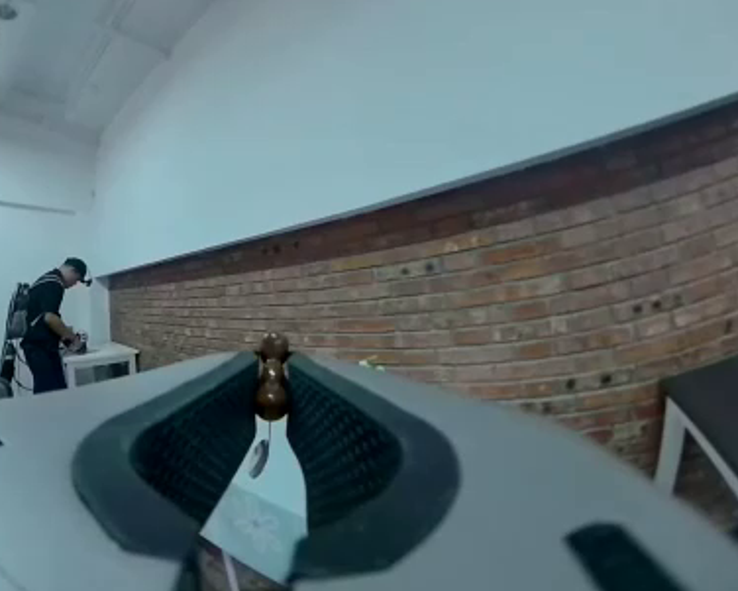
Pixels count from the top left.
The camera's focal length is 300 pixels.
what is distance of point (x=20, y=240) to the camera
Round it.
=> I'd say 1.5 m.
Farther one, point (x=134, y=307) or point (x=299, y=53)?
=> Point (x=134, y=307) is more distant.
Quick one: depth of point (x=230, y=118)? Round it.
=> 1.1 m, roughly.
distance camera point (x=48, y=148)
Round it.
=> It's roughly 1.6 m from the lens.
